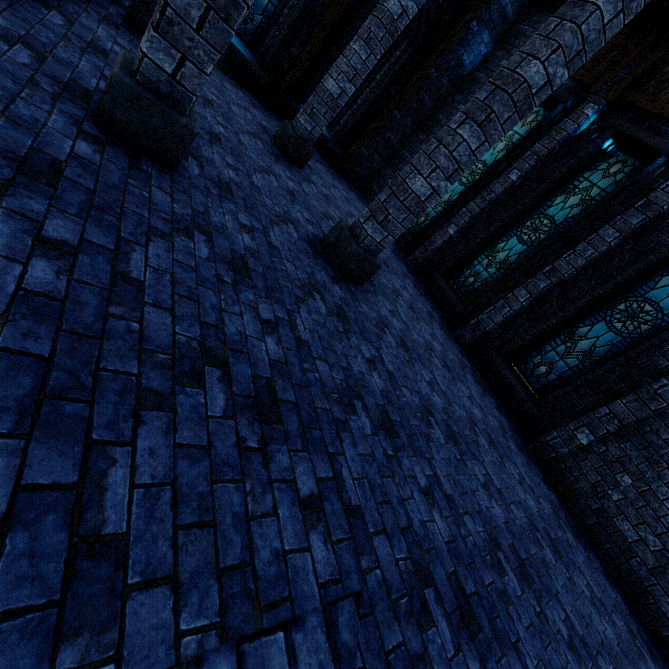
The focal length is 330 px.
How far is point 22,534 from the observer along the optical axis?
112 centimetres

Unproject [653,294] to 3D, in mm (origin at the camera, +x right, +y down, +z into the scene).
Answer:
(6246, -787, 6543)

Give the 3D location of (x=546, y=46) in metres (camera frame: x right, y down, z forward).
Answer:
(2.34, -3.18, 3.70)

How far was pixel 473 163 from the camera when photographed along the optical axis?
4.41m

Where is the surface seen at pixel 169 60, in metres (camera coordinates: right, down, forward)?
(-1.37, -2.28, 2.78)

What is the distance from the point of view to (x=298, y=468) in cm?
216

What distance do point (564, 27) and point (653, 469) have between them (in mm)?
6548

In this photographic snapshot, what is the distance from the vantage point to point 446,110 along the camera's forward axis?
11023 millimetres

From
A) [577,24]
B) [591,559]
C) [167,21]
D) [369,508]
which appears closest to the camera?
[369,508]

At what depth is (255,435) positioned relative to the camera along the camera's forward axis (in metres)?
2.08

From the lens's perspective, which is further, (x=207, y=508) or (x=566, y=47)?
(x=566, y=47)

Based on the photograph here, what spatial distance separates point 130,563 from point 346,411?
1.92 metres

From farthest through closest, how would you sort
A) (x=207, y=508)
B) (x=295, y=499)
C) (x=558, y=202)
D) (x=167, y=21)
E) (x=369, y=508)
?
1. (x=558, y=202)
2. (x=167, y=21)
3. (x=369, y=508)
4. (x=295, y=499)
5. (x=207, y=508)

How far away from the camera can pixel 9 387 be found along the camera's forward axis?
4.42ft

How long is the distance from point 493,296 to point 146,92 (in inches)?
315

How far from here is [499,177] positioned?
353 inches

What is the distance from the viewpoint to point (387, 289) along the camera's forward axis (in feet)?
21.9

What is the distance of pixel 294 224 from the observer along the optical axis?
5.08 metres

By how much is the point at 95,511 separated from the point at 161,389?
650 mm

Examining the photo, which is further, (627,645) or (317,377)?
(627,645)

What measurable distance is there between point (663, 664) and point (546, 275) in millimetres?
6580

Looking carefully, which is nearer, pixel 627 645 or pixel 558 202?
pixel 627 645

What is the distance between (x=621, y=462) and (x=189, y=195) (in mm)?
7839
